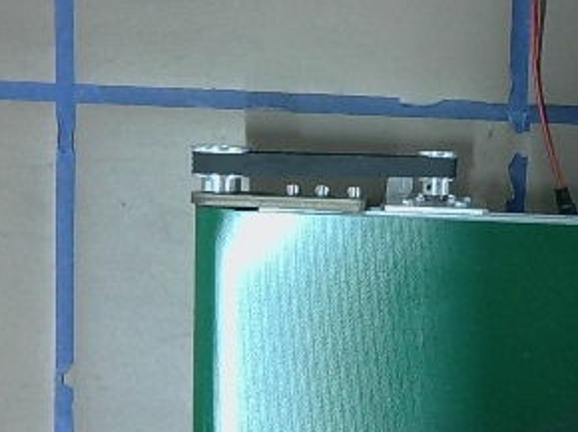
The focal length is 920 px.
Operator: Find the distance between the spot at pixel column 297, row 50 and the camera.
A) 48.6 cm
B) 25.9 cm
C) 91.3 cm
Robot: A) 48.6 cm
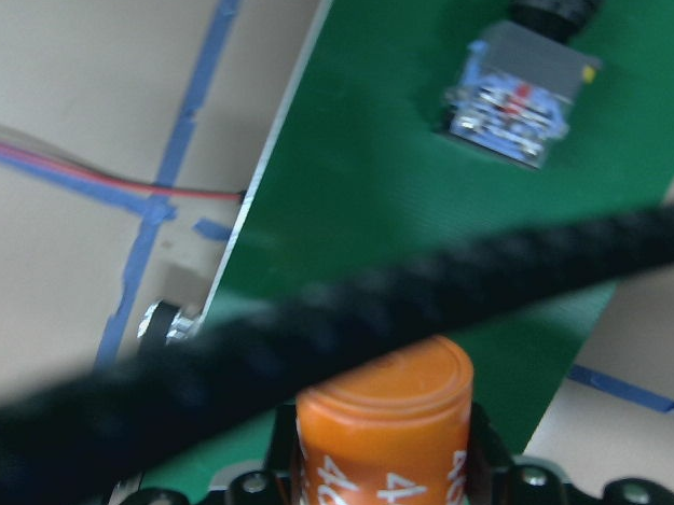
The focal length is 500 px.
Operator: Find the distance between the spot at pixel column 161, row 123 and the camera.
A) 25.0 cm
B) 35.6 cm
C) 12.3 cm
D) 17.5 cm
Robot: A) 25.0 cm
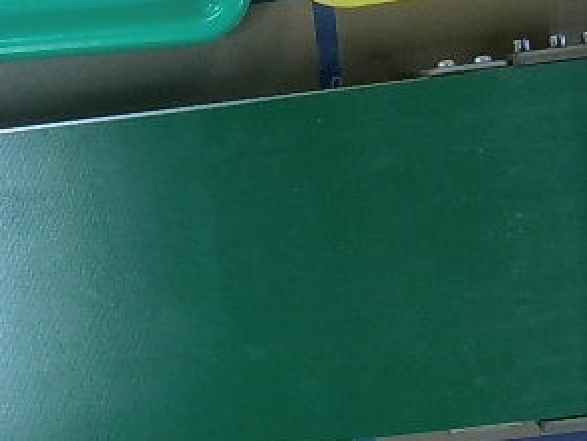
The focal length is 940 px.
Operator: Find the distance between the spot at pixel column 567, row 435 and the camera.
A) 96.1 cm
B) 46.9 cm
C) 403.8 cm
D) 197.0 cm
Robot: B) 46.9 cm
